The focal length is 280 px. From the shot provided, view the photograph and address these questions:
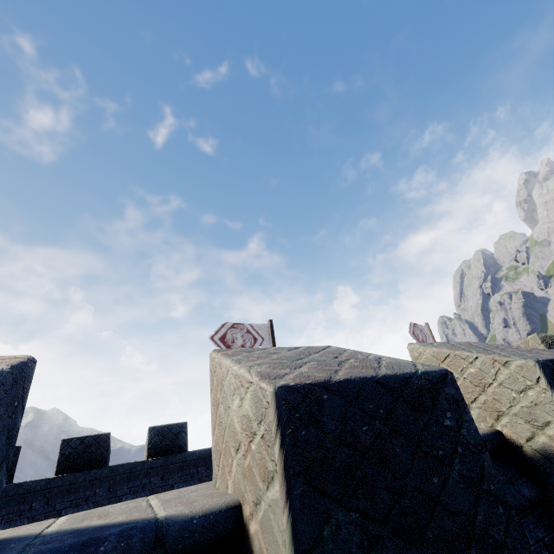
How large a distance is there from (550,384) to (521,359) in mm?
252

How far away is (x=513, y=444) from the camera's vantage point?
2457mm

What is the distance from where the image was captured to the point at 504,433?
8.29ft

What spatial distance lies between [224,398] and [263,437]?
0.68 meters

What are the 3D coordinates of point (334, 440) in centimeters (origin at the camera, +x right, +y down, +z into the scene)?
(27, 76, 128)

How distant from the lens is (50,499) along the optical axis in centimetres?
783

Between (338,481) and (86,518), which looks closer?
(338,481)

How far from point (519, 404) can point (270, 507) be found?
2511mm

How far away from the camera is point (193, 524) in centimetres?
135

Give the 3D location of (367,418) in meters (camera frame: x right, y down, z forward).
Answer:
(0.46, 0.72, 1.41)

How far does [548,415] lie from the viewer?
2270 mm

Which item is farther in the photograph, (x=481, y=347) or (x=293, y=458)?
(x=481, y=347)

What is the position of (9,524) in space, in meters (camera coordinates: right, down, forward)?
(-7.06, 6.53, 7.32)

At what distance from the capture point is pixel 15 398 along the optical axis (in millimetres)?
1615

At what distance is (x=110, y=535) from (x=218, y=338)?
34.5ft

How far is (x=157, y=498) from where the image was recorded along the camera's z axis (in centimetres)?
191

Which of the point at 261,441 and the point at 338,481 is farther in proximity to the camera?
the point at 261,441

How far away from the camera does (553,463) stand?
2.22 metres

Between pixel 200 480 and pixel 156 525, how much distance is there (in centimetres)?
1018

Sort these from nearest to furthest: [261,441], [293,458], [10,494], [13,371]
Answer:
[293,458] → [261,441] → [13,371] → [10,494]

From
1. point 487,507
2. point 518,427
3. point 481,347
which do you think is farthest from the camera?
point 481,347

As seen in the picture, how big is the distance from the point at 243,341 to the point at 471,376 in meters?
9.95

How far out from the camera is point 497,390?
8.54 feet
